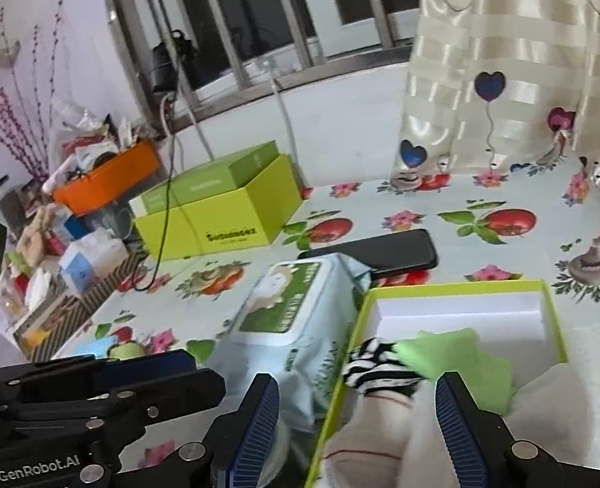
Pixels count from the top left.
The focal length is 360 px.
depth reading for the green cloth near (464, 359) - 0.188 meters
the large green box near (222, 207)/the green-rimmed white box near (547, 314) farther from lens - the large green box
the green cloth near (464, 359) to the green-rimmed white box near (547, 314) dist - 0.097 meters
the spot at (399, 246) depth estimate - 0.396 meters
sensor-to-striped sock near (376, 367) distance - 0.206 meters
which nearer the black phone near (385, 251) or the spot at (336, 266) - the spot at (336, 266)
